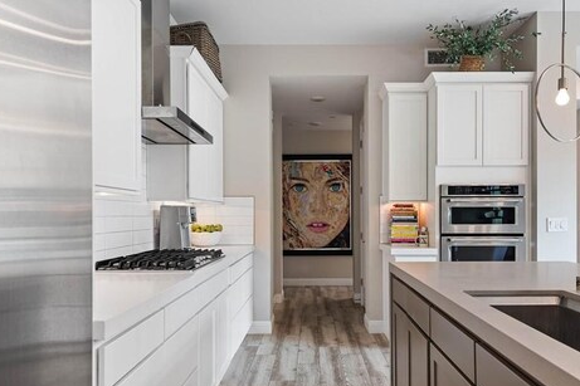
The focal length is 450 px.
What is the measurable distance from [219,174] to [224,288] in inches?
58.1

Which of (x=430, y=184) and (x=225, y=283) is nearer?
(x=225, y=283)

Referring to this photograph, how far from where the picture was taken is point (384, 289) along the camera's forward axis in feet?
14.0

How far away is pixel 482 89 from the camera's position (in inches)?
152

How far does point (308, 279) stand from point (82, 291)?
21.7 ft

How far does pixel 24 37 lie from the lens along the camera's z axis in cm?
102

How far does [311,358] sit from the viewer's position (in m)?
3.67

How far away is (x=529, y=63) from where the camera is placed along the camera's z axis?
391cm

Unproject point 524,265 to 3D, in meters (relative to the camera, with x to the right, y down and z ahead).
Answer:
(1.29, 0.40, 2.39)

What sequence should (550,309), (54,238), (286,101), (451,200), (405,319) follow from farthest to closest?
(286,101)
(451,200)
(405,319)
(550,309)
(54,238)

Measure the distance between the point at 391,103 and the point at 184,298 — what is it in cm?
294

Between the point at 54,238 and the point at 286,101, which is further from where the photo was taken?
the point at 286,101

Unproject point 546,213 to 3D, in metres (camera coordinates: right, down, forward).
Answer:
(2.20, 0.17, 3.71)

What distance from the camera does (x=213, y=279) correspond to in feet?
9.10

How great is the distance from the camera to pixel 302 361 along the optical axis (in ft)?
11.9

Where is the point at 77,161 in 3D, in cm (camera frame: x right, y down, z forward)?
(-54, -8, 122)

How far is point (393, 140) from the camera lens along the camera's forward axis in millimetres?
4292

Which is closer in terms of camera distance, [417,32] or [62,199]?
[62,199]

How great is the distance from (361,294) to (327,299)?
23.6 inches

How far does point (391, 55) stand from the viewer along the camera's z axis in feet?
14.9

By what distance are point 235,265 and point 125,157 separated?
67.0 inches

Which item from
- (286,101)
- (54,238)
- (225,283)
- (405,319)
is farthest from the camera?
(286,101)

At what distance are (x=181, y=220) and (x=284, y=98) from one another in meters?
2.49
